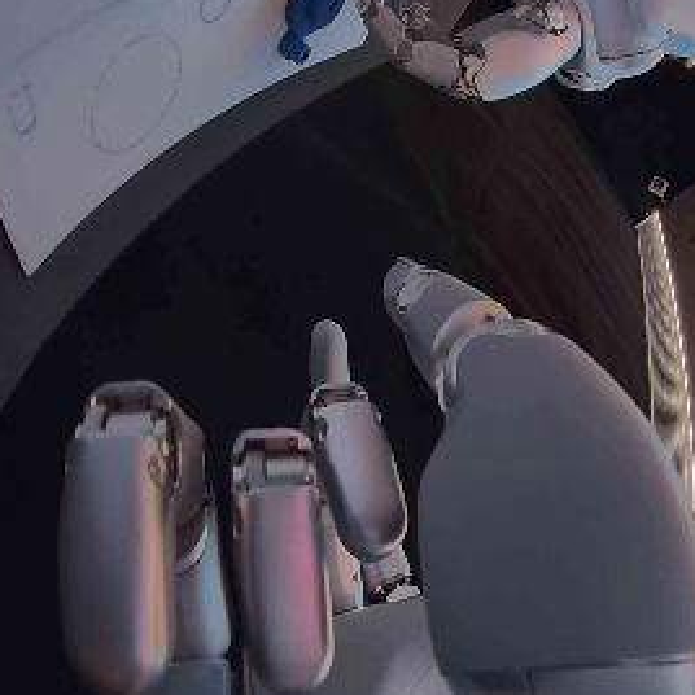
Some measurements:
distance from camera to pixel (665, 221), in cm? 203.5
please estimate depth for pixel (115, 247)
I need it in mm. 264
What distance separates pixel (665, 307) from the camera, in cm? 173.5
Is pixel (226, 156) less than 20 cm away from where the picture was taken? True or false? False
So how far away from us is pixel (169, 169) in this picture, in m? 0.281
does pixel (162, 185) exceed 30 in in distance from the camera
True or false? False
